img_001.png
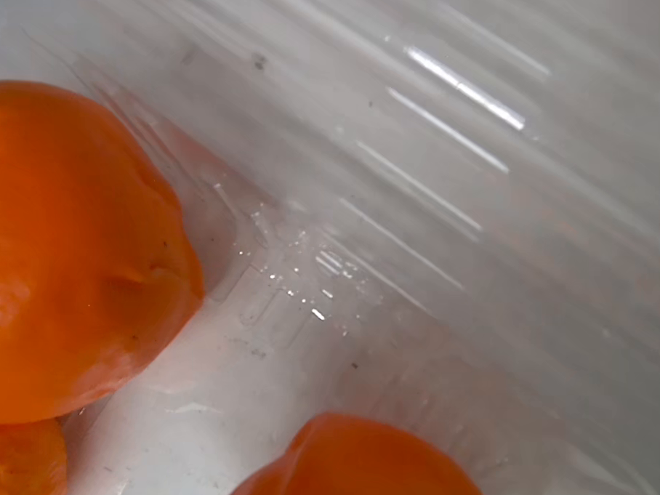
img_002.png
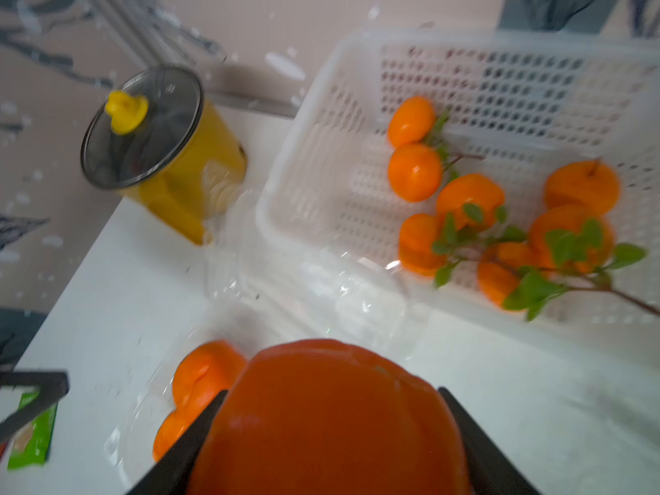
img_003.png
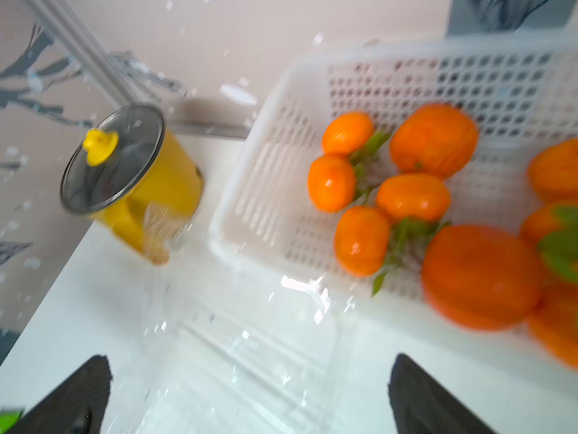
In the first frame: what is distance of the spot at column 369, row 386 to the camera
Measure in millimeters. about 146 mm
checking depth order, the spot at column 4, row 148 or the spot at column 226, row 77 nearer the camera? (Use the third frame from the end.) the spot at column 4, row 148
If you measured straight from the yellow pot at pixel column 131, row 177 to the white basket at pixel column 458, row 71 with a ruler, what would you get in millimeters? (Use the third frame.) about 367 mm
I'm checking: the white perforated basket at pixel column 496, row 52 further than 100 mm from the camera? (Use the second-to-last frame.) yes
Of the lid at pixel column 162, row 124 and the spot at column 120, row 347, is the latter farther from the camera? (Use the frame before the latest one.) yes
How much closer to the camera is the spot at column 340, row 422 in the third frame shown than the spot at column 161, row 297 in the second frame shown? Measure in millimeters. 128 mm
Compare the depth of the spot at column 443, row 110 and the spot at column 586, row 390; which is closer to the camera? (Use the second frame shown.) the spot at column 586, row 390
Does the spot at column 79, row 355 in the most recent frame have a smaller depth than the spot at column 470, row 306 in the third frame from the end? no
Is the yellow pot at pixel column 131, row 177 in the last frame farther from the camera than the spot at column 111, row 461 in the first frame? yes
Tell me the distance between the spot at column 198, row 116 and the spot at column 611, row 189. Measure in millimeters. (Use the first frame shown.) about 133 mm
